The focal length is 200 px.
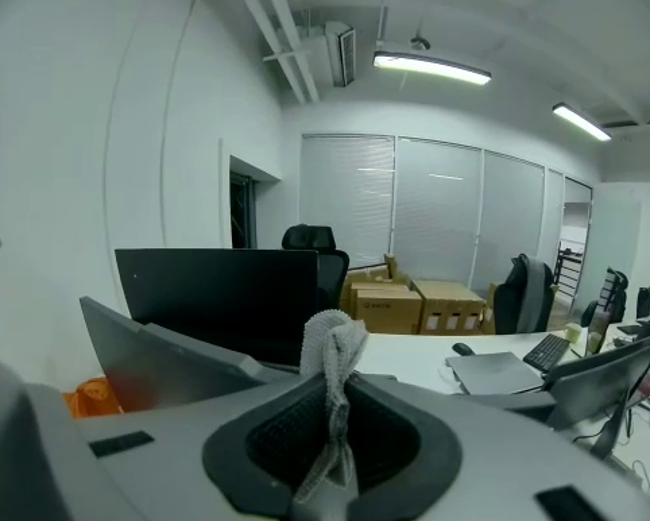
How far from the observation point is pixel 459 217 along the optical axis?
2.34 m

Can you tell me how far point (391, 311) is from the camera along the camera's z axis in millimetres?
1980

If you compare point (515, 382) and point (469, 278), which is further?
point (469, 278)

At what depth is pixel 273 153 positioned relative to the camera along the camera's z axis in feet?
7.40

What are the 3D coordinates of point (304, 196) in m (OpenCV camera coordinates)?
(-0.271, -0.824, 2.578)

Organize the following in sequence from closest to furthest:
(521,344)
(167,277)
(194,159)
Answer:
(167,277)
(521,344)
(194,159)

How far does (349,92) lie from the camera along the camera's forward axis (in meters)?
2.24

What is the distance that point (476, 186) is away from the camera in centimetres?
222.2

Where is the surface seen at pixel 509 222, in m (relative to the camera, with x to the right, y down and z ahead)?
(2.531, -0.577, 2.212)

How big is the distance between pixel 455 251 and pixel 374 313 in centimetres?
145.4

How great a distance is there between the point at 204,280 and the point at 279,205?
230.8 centimetres

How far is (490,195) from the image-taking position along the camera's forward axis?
2.21 metres

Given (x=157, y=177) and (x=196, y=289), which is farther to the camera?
(x=157, y=177)

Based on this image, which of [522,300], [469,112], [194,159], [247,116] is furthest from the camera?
[469,112]

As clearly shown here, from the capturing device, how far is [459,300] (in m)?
1.87

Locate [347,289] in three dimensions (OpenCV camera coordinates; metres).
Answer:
(0.271, 0.354, 2.460)

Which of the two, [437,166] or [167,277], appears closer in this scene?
[167,277]

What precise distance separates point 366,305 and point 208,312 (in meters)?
1.72

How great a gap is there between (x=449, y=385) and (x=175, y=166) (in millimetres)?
1641

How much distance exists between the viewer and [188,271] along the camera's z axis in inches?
17.76

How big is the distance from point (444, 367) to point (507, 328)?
59.6cm

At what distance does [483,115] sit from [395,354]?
3250mm

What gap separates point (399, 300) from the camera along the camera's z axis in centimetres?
195.2
